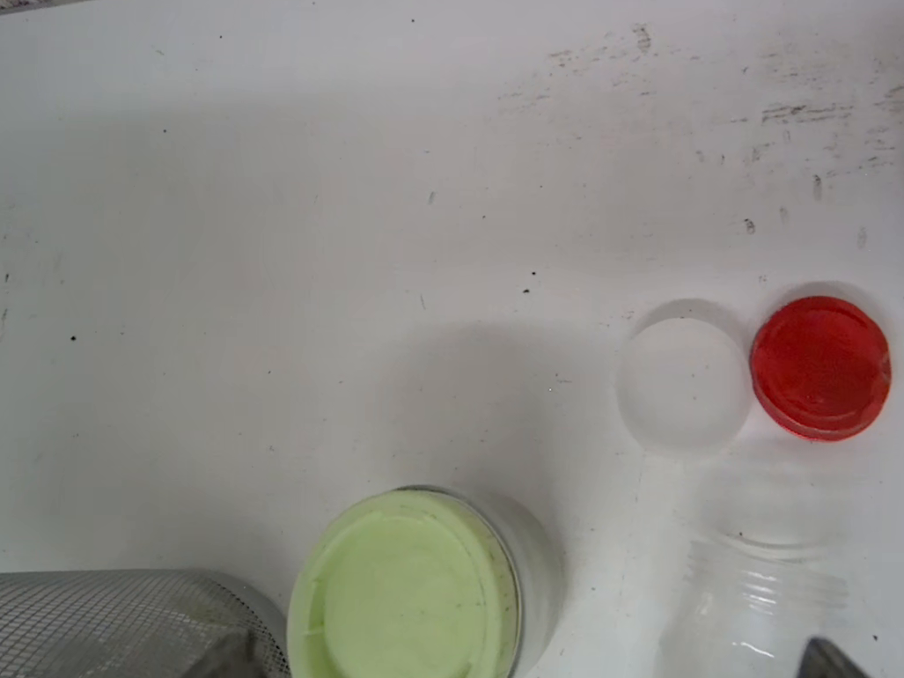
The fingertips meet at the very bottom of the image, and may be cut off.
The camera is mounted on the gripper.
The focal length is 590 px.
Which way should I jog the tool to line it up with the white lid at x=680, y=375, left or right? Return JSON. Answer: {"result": "right"}
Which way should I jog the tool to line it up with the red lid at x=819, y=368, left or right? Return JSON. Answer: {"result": "right"}
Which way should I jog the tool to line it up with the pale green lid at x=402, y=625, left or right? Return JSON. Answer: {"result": "left"}
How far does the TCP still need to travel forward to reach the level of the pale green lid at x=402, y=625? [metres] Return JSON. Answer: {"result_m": 0.080}
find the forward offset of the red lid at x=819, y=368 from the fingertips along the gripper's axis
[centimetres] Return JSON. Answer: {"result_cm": 18.3}
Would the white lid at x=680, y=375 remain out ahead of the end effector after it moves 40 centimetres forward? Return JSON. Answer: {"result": false}
